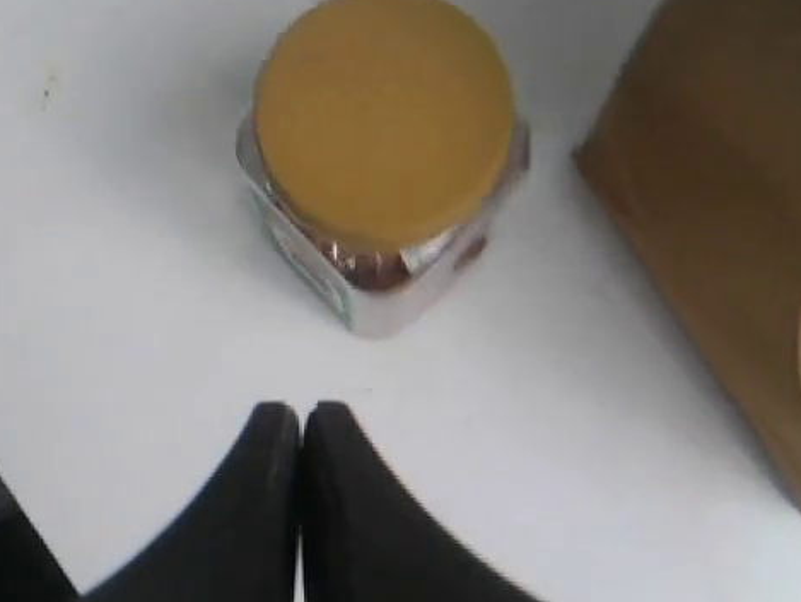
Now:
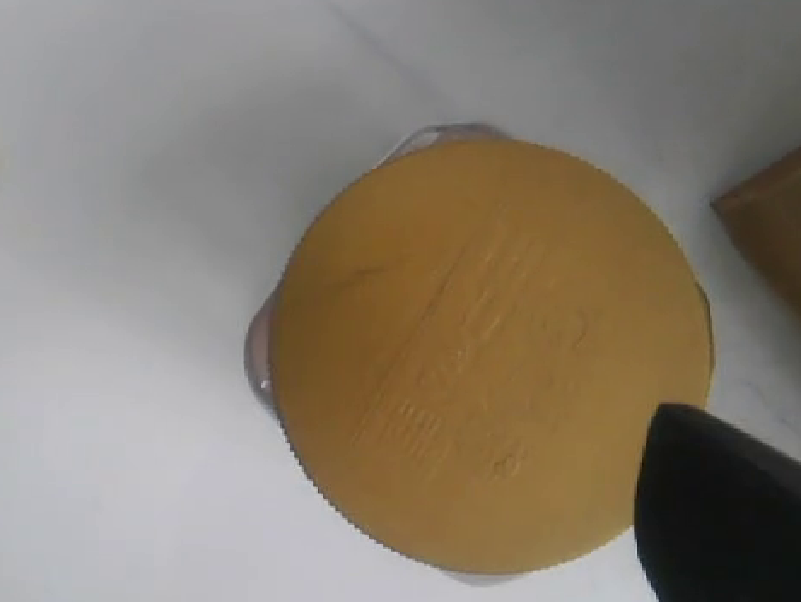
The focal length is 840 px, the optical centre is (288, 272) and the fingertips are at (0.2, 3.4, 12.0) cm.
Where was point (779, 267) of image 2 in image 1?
[610, 187]
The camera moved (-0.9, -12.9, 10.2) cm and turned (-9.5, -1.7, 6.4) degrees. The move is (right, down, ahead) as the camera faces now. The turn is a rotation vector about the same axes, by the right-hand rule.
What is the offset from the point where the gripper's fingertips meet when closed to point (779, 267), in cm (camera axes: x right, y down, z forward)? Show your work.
Match in image 1: (610, 187)
Lens distortion: small
Without the rotation = (610, 187) rotated by (9.5, 1.7, -6.4) degrees = (631, 2)
Disparity in y = 2 - 267 = -265 px
Pixels from centre = 2 - 272 = -270 px
Depth = (focal length * move down - pixels from centre * move ahead) / disparity = (840 * (-12.9) - (-270) * 10.2) / (-265) = (-10836 - (-2754)) / (-265) = -8082 / (-265) = 30.5 cm
Right of the camera ~ 17.7 cm
Down from the camera ~ -0.2 cm
Offset = (right, down, depth) - fingertips = (17.7, -0.2, 30.5) - (0.2, 3.4, 12.0) = (17.5, -3.6, 18.5) cm
Between the fingers? no
